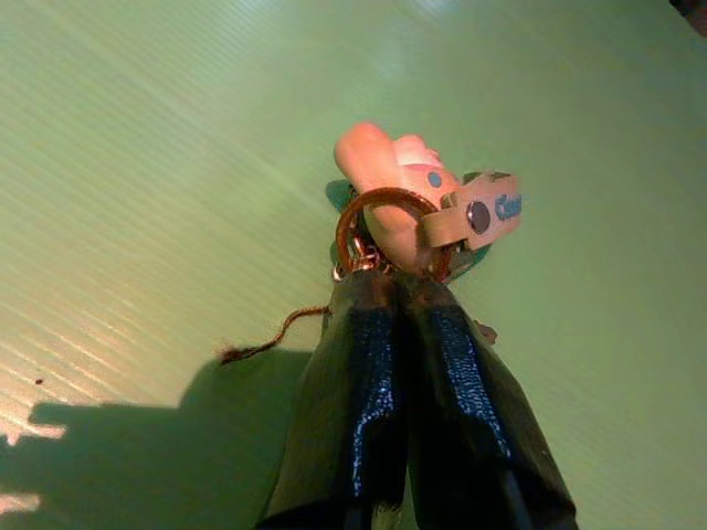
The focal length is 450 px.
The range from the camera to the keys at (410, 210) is 4.4 in.
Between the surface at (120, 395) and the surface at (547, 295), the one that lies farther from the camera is the surface at (547, 295).
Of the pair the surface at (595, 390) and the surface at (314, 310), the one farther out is the surface at (595, 390).
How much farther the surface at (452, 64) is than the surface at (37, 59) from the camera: 2.7 in.
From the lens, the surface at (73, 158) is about 4.0 in away.
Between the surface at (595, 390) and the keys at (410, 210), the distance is 3.3 in.
